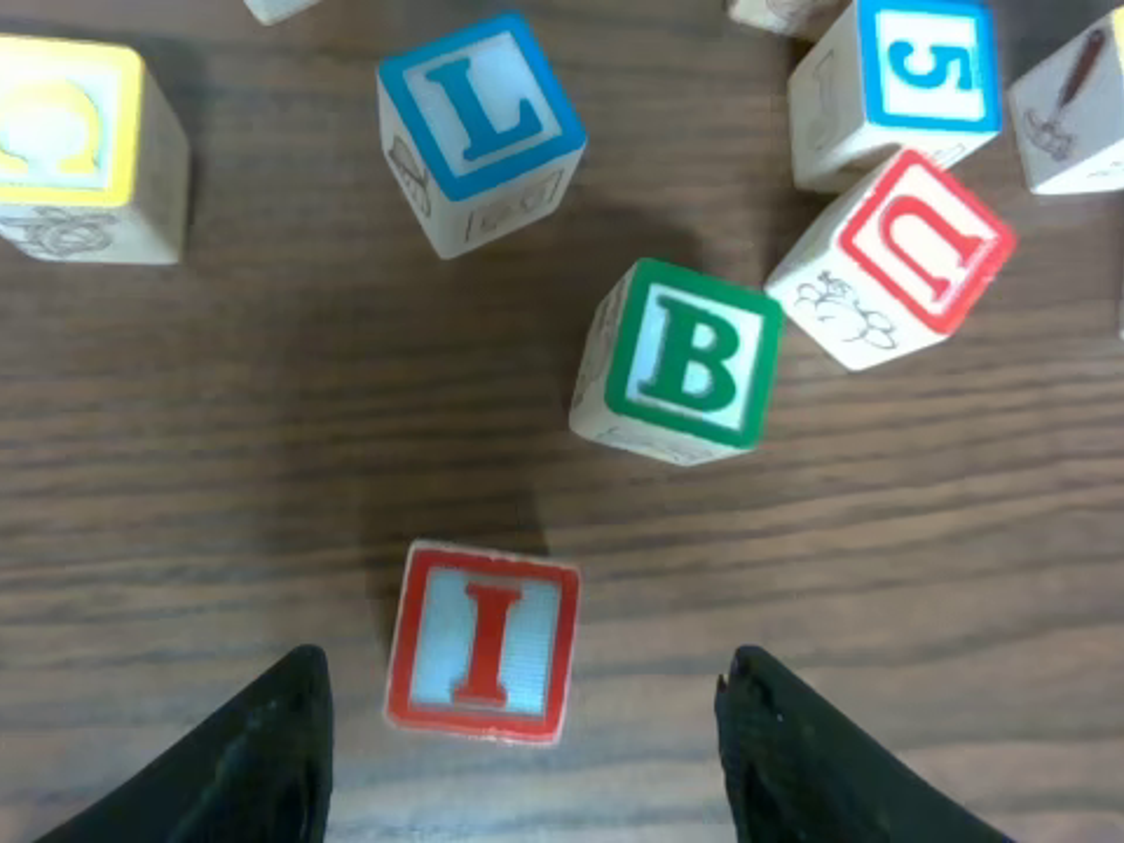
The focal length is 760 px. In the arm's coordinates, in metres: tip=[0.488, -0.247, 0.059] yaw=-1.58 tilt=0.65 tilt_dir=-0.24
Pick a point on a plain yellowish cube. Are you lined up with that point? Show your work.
Plain yellowish cube: at (64, 141)
Where the gripper would land if it went straight down: (482, 658)
Error right in the picture ≈ -0.073 m
Error up in the picture ≈ 0.085 m
Picture right, in the arm's axes = (cos(yaw), sin(yaw)) = (cos(-1.58), sin(-1.58)) = (-0.009, -1.000)
Picture up, in the arm's axes = (-sin(yaw), cos(yaw)) = (1.000, -0.009)
Move = error right * picture right + error up * picture up = -0.073 * (-0.009, -1.000) + 0.085 * (1.000, -0.009) = (0.086, 0.072) m
New position = tip + move = (0.488, -0.247) + (0.086, 0.072) = (0.574, -0.175) m
Distance to move = sqrt(0.086^2 + 0.072^2) = 0.112 m
Lined up (within 0.02 m)? 0.112 >= 0.02, so no
